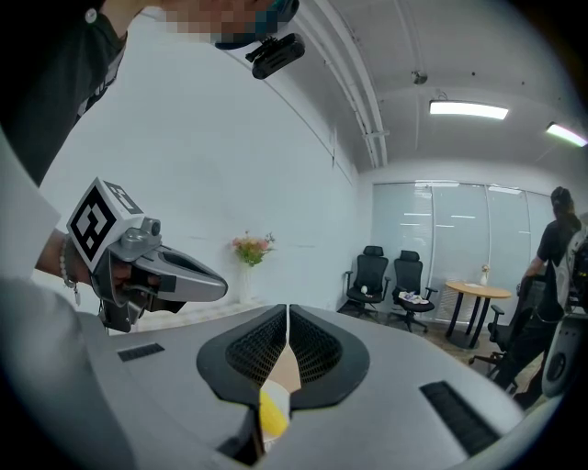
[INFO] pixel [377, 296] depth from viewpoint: 168 cm.
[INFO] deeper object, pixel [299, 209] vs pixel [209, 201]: Pixel [299, 209].
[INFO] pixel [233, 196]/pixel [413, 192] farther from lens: Pixel [413, 192].
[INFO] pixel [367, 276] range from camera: 203 cm.
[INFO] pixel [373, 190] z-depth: 231 cm.
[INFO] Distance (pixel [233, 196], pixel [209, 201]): 12 cm.
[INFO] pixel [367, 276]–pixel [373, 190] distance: 156 cm.
